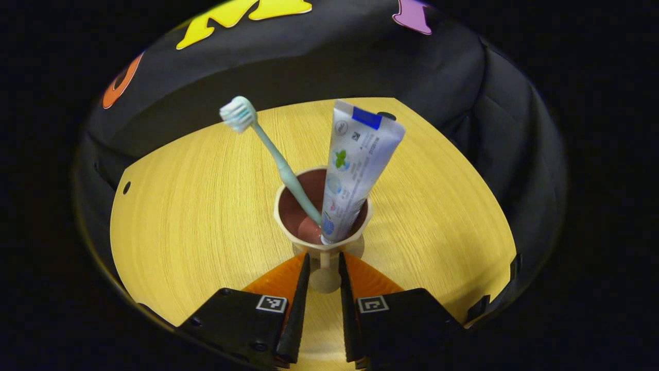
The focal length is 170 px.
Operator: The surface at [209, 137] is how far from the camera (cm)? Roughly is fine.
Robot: 33 centimetres
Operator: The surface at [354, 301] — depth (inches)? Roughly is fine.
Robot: 3 inches
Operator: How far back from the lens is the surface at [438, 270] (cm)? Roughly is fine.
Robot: 19 centimetres
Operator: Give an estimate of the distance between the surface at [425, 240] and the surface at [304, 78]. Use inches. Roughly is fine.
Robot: 19 inches
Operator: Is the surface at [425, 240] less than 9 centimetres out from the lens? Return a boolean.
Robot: False
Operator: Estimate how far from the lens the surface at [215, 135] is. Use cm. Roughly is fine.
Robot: 34 centimetres
